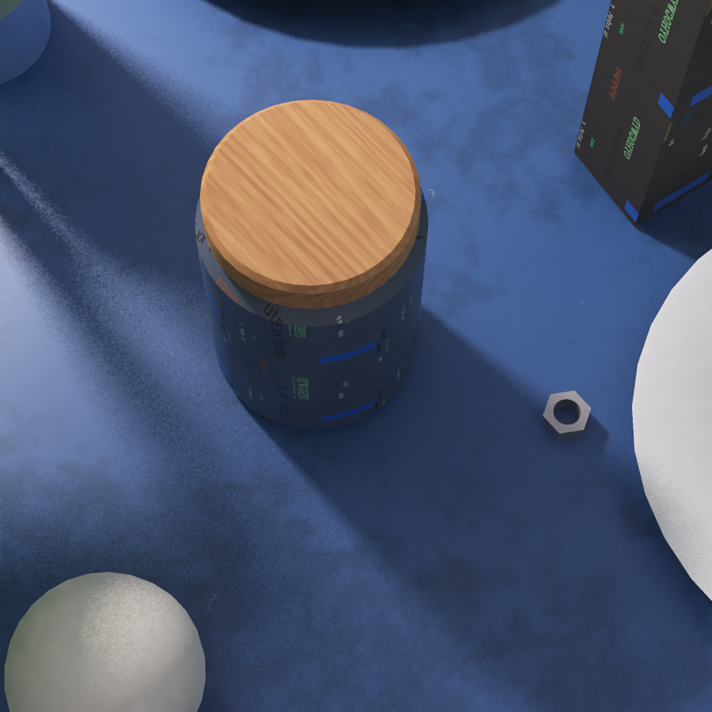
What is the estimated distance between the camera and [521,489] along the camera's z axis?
62.5 cm

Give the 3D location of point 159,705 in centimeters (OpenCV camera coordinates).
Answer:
(-6.3, 11.2, 53.7)

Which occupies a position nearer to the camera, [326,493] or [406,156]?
[406,156]

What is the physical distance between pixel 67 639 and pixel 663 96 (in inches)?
10.86

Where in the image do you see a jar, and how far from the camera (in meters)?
(312,261), 0.531 meters

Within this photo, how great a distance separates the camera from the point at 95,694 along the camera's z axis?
0.529 meters

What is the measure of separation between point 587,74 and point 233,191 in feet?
0.714

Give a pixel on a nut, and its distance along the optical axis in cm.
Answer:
[571,404], 63.3 cm

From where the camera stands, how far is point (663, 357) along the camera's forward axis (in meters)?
0.631

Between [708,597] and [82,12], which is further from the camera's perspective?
[82,12]

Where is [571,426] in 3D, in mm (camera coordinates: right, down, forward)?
(80, 26, 626)

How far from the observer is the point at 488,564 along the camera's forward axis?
613 millimetres

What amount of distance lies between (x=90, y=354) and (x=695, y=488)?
23.4 cm

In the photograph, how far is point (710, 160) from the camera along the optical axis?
65.7 cm

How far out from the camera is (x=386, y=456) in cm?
63.0

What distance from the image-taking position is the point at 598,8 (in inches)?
28.01

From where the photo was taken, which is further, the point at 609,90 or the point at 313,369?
the point at 609,90

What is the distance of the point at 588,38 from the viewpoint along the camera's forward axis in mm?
705

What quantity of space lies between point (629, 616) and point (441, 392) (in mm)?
110
